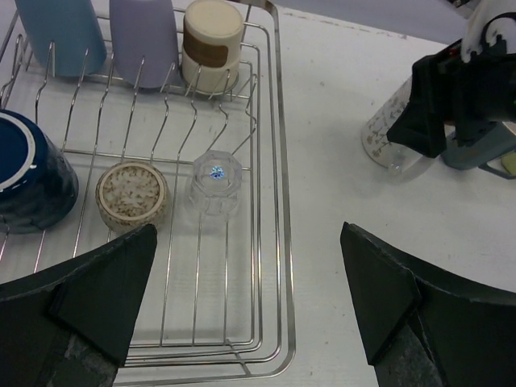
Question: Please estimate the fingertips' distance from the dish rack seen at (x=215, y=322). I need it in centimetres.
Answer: 21.6 cm

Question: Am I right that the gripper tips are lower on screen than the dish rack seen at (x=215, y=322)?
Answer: no

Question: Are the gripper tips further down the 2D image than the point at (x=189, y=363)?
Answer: no

